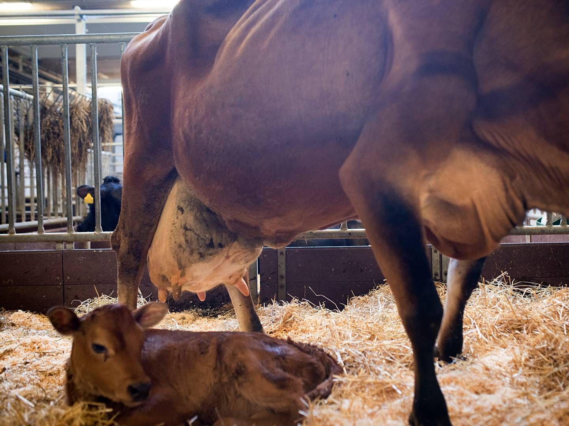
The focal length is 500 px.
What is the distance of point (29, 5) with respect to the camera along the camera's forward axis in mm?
9648

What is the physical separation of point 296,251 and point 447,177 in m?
2.54

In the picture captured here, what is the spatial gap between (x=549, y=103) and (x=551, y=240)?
4.36m

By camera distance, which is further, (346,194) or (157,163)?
(157,163)

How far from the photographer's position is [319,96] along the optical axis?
1.80 m

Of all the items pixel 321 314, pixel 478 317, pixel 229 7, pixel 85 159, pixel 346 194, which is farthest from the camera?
pixel 85 159

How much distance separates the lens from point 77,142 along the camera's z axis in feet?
25.9

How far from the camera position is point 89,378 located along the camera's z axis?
179 cm

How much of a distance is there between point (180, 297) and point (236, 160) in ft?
7.66

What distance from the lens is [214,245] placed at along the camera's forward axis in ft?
8.93

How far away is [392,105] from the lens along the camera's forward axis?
61.1 inches

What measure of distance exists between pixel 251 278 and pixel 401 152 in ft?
9.05

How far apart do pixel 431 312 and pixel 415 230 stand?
0.87 feet

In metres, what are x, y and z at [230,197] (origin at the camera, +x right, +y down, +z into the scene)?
(-0.26, -0.08, 2.33)

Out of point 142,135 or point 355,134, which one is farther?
point 142,135

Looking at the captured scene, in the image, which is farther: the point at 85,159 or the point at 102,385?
the point at 85,159

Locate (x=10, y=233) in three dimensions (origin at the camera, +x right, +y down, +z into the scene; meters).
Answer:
(-2.25, 0.17, 4.07)

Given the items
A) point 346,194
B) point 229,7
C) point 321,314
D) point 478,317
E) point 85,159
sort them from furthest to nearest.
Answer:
point 85,159 → point 321,314 → point 478,317 → point 229,7 → point 346,194

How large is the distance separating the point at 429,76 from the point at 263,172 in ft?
2.70

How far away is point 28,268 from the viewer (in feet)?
13.4

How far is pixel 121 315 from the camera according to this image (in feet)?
6.06

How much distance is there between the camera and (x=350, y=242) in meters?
5.84

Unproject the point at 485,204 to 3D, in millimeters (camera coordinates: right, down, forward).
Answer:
(665, -27, 1640)
